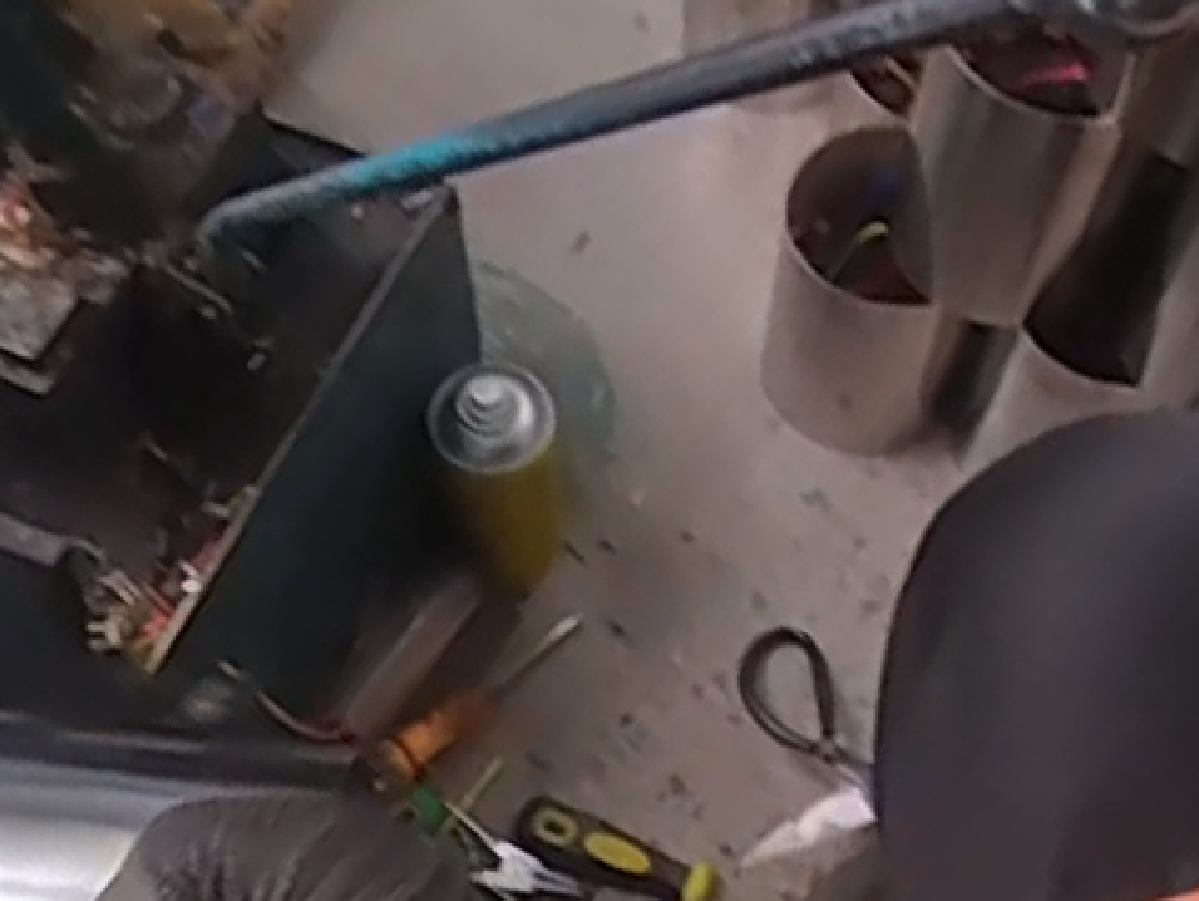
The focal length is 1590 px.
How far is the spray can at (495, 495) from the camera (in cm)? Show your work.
Edges: (492, 363), (512, 595)
Physical size ≈ 12.6 cm
Apparent size = √((512 - 492)² + (595 - 363)²) = 233 px
Distance = focal length · physical size / apparent size = 1590 · 12.6 / 233 = 86.0 cm
